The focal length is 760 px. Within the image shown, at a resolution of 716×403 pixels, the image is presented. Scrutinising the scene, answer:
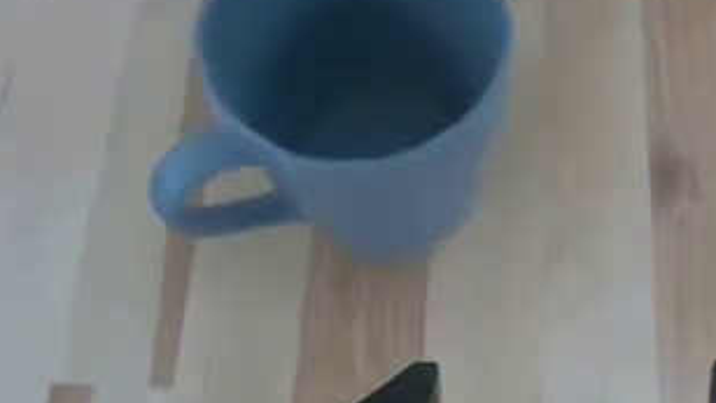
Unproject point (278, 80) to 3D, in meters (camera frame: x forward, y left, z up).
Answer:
(0.265, 0.025, 0.040)

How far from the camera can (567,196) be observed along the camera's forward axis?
0.973ft

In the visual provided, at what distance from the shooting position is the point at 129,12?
360mm

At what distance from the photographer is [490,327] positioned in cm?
28.0

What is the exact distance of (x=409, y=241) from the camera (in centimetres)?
27.7

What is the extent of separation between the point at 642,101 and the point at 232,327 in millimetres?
189

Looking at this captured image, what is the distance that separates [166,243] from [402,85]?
110 millimetres

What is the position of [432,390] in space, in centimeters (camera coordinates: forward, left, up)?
(9.5, -1.0, -2.4)

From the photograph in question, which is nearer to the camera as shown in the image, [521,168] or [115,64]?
[521,168]

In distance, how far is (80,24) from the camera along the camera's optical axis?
36.0 cm

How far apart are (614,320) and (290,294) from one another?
124mm

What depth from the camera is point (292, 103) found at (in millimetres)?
277

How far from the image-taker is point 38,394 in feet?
0.97

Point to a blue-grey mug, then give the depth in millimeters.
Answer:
(360, 80), 298 millimeters

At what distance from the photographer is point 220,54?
22.7 cm

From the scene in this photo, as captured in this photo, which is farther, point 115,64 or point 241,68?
point 115,64

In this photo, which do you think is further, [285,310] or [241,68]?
[285,310]

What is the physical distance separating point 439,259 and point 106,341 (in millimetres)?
127
